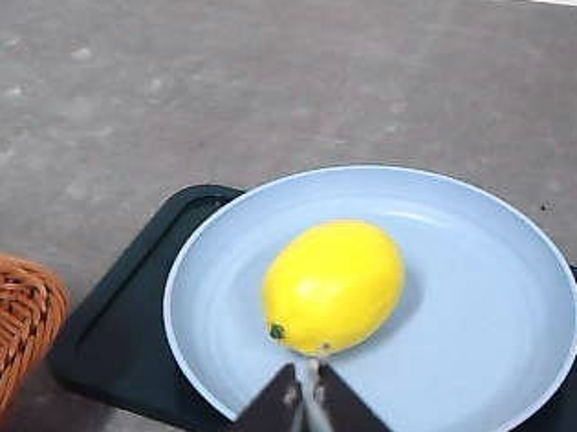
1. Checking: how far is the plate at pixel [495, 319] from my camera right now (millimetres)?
Approximately 401 mm.
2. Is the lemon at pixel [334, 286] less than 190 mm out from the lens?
No.
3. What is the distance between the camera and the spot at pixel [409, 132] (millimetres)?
Approximately 555 mm.
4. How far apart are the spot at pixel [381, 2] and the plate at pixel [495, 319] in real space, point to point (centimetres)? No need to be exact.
Approximately 39 cm.
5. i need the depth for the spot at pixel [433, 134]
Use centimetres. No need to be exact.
Approximately 55 cm.
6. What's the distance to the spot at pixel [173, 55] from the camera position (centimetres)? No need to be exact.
Approximately 64 cm.
